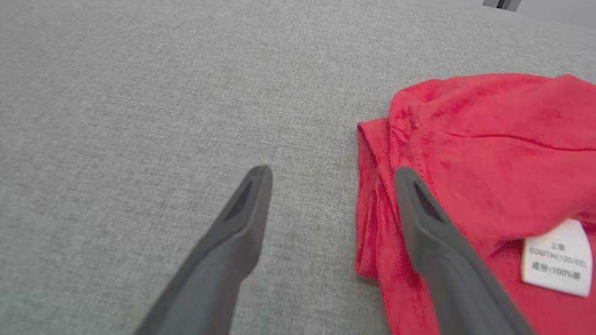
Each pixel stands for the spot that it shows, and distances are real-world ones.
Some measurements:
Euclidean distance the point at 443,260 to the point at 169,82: 17.9cm
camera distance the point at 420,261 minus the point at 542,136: -7.3cm
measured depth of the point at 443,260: 6.9cm
